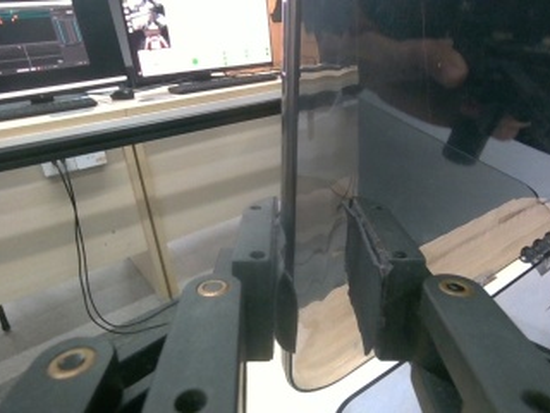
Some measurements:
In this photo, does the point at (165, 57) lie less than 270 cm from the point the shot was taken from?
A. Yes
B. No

A. Yes

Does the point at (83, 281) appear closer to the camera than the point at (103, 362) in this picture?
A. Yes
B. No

B. No

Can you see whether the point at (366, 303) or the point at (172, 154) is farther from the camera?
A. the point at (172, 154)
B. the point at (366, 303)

A. the point at (172, 154)

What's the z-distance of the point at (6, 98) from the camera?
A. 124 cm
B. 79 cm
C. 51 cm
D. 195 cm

A. 124 cm

